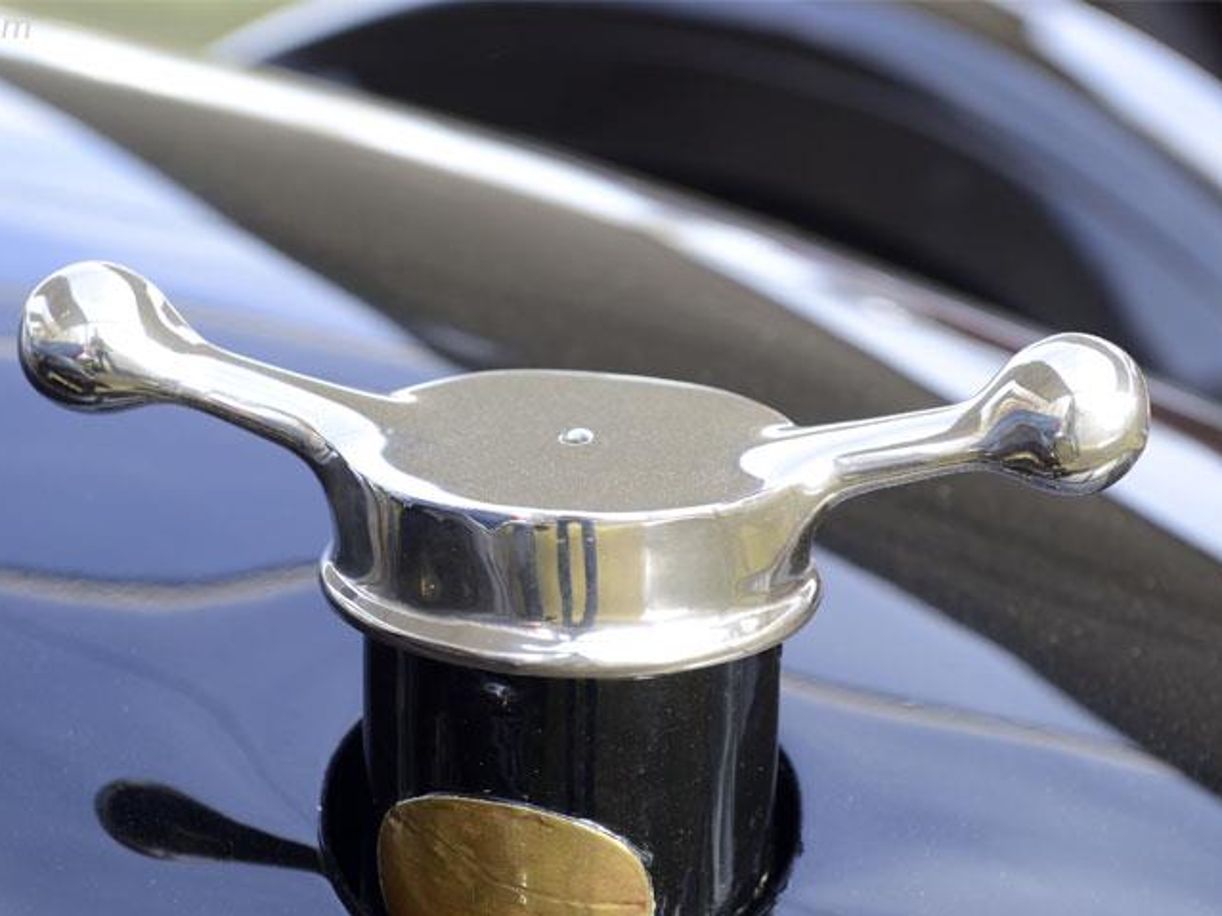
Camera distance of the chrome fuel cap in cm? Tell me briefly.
Around 48.9 centimetres.
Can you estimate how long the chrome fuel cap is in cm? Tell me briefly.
Approximately 15.9 centimetres.
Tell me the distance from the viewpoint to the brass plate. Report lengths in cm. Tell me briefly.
Roughly 50.0 centimetres from the viewpoint.
